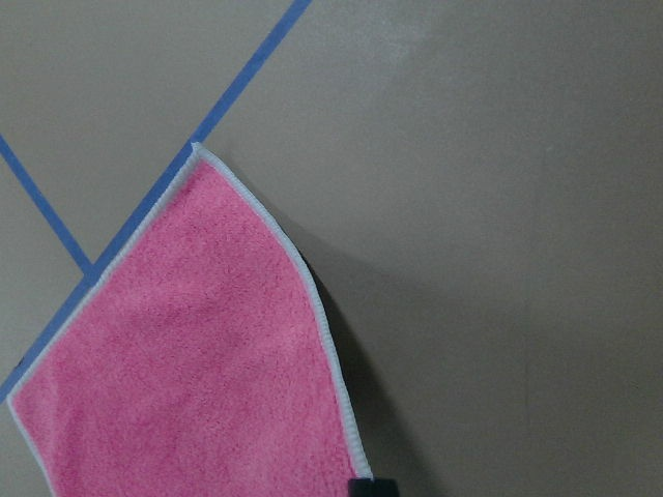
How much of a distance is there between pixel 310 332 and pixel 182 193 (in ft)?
0.433

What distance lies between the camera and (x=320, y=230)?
286 mm

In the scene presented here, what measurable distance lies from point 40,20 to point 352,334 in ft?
1.236

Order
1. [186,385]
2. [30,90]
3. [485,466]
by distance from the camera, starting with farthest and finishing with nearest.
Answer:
[30,90] > [186,385] > [485,466]

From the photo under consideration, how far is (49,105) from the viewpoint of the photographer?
0.387 m

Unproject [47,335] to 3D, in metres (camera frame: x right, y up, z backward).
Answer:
(-0.215, -0.067, -0.360)

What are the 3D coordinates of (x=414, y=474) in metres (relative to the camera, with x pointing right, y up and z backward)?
(0.044, -0.120, -0.252)

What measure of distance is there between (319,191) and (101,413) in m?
0.214

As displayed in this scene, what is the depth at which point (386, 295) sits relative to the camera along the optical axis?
267mm

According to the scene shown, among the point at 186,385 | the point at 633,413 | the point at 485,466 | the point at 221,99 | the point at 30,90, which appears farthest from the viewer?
the point at 30,90

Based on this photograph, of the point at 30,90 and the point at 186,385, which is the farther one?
the point at 30,90

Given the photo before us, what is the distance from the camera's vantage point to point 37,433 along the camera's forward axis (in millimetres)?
348

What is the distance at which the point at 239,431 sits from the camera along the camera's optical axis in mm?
282

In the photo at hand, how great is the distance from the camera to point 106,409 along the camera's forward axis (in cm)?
32.4

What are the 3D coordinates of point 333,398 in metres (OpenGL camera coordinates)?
(0.001, -0.081, -0.256)

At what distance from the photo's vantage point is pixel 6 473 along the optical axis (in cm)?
36.2

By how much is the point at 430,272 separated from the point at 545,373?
75mm

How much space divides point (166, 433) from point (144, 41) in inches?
10.93

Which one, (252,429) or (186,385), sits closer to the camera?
(252,429)

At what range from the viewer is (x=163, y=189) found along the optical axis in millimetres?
332

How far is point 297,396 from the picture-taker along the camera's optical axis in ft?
0.883

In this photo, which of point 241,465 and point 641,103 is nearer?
point 641,103

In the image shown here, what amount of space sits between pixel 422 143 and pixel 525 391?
141 millimetres
